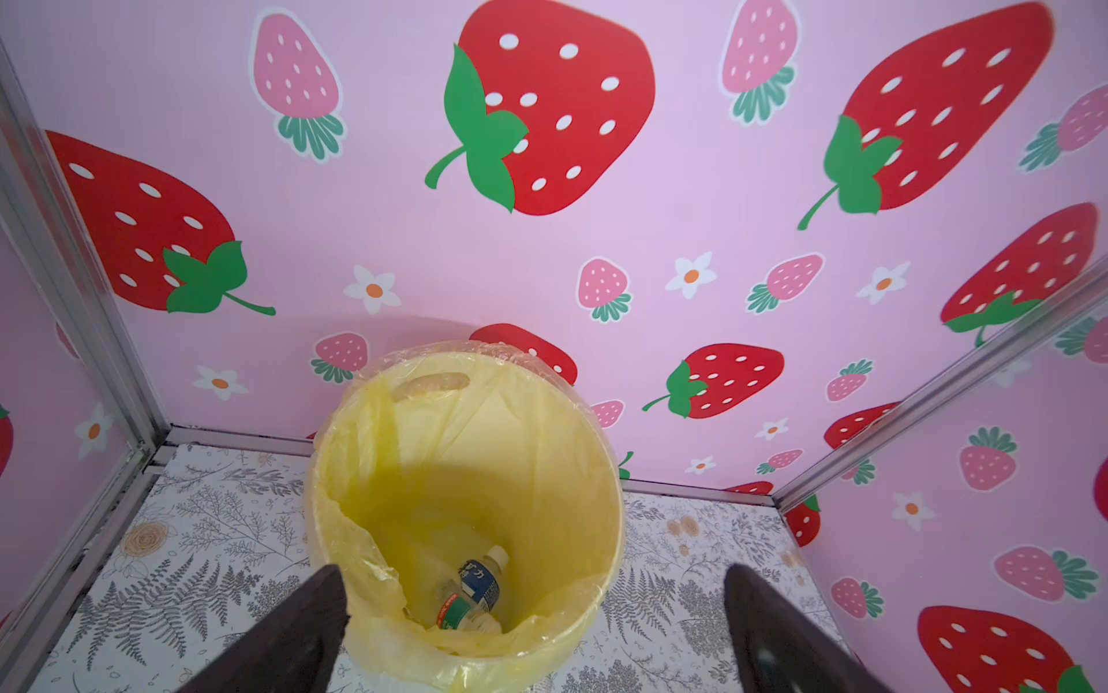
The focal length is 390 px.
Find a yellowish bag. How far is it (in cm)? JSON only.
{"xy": [463, 458], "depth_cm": 52.1}
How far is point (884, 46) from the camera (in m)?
0.346
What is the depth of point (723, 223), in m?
0.448
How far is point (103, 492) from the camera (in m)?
0.500
